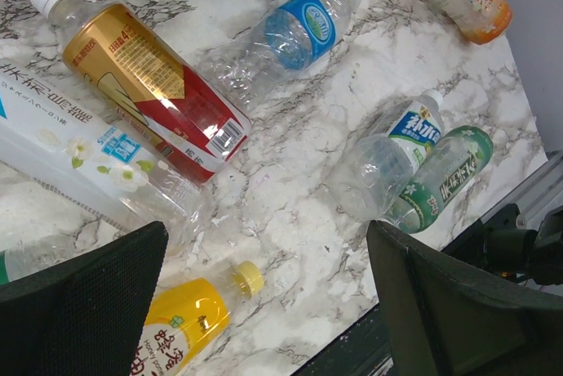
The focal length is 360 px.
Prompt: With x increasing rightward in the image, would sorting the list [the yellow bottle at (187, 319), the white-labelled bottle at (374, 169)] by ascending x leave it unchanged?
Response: yes

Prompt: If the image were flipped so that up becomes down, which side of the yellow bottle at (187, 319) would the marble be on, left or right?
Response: right

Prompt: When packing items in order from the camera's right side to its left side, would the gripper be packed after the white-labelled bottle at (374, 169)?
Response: yes

